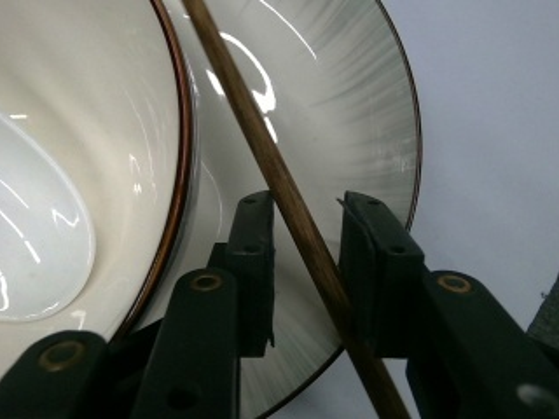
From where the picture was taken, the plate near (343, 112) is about 0.127 meters away.
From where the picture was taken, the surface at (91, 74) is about 0.109 meters away.
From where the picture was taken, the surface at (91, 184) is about 0.113 meters away.
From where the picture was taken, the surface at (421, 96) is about 0.147 meters away.
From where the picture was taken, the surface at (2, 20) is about 0.098 meters away.
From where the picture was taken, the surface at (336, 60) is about 0.127 meters away.
